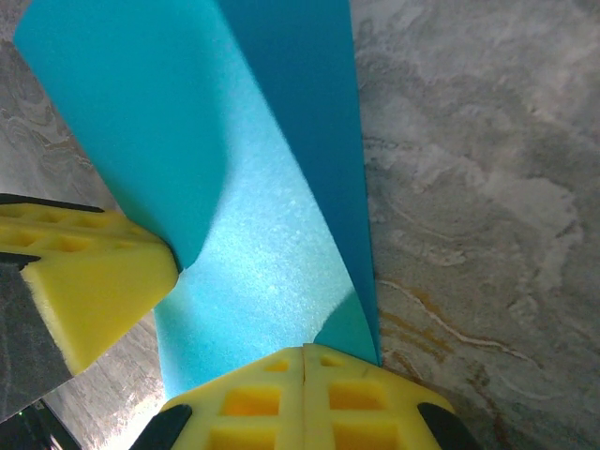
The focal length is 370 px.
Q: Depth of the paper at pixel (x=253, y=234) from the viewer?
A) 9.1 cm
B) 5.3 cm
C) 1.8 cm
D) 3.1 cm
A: A
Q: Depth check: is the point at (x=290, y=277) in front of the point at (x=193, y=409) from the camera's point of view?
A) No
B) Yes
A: A
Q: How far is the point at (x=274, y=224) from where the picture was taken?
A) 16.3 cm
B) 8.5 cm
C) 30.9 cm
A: B
